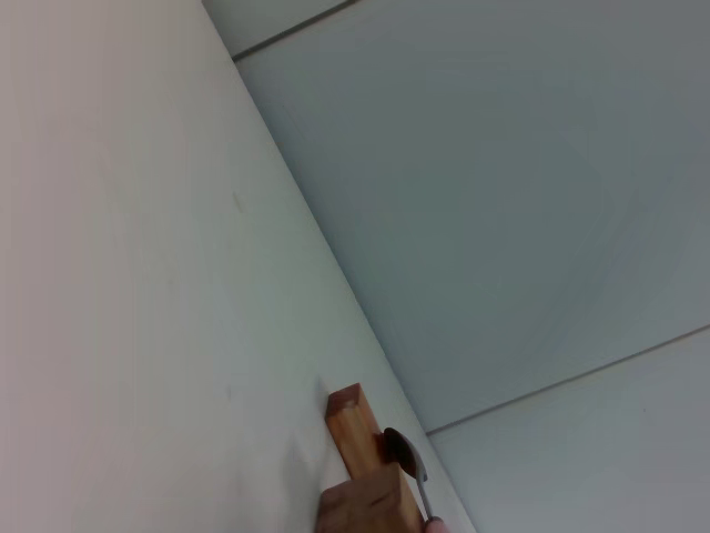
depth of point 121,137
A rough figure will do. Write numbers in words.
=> twenty centimetres
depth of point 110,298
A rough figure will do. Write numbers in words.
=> fifteen centimetres
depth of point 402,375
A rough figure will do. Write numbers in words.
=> sixty-three centimetres
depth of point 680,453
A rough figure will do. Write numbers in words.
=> seventy-two centimetres
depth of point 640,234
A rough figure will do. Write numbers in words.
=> fifty-eight centimetres
